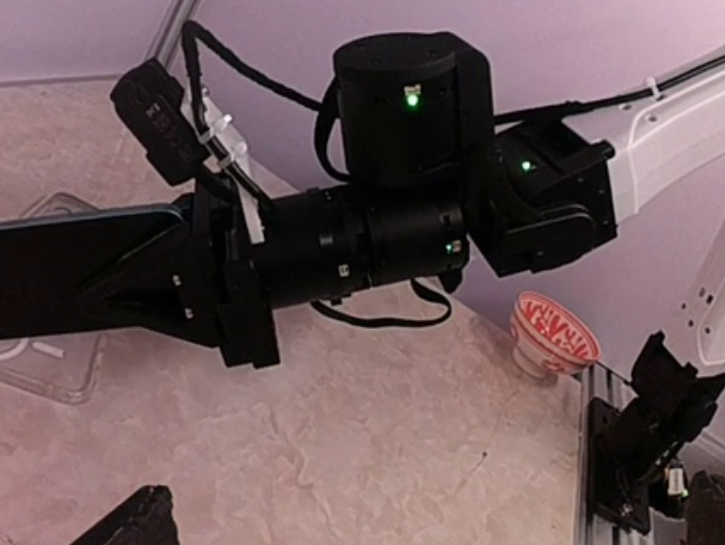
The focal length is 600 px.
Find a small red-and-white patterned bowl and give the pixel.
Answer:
[550, 326]

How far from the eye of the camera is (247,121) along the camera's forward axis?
0.820 meters

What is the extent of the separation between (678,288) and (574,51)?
0.326 m

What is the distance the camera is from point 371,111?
0.258 meters

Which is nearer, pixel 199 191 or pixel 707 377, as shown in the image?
pixel 199 191

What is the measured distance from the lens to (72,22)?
0.630 m

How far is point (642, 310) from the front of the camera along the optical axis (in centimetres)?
71.8

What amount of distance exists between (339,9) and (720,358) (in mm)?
609

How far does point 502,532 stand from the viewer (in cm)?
40.8

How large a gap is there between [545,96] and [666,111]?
1.327 ft

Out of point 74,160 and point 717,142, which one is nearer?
point 717,142

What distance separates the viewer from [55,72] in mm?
660

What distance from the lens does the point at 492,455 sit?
48.4 cm

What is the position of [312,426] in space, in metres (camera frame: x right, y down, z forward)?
(-0.036, 0.108, 0.414)

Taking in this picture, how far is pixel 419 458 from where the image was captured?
43.9 centimetres

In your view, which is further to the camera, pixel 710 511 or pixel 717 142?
pixel 717 142

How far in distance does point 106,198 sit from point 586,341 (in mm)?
532

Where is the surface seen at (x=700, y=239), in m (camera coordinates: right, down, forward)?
(0.416, -0.036, 0.663)
